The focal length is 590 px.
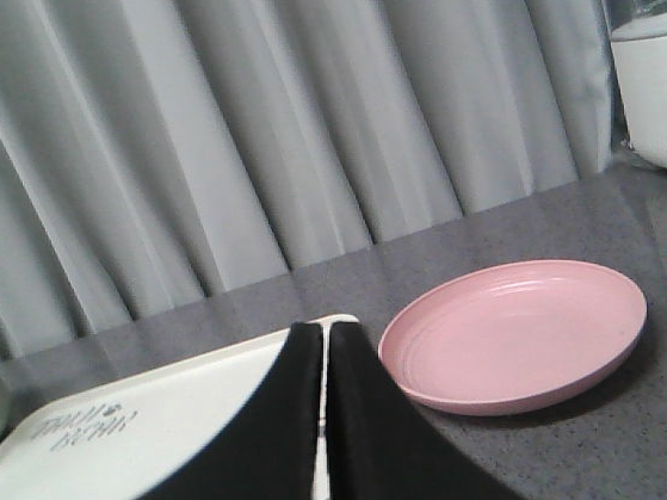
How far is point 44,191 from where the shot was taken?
0.826 m

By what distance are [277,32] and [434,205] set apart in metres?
0.310

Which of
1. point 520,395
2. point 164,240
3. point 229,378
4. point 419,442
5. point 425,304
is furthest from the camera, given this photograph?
point 164,240

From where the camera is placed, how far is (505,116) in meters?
0.774

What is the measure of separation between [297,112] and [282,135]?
4.6 cm

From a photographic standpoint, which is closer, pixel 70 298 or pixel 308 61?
pixel 308 61

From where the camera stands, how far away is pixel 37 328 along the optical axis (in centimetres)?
90.6

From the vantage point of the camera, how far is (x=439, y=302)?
21.52 inches

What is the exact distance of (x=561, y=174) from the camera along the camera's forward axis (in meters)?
0.789

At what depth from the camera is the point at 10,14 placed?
30.40 inches

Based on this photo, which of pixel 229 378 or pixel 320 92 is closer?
pixel 229 378

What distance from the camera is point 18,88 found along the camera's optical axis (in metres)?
0.796

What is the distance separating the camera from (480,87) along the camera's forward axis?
2.526 ft

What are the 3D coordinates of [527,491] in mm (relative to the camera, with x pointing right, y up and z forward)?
(109, -135, 343)

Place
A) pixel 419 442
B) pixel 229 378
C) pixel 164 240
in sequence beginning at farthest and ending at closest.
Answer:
pixel 164 240 > pixel 229 378 > pixel 419 442

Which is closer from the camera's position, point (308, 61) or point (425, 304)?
point (425, 304)

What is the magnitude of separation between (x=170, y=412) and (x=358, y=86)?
0.466m

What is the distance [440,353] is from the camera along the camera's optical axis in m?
0.489

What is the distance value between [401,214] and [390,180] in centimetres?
5.0

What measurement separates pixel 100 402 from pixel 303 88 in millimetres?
444

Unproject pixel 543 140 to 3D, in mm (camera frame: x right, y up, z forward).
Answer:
(274, 144, 773)

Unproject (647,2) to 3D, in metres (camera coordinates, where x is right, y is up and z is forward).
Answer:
(0.355, 0.280, 0.664)

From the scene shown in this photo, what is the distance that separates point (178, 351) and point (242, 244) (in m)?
0.187
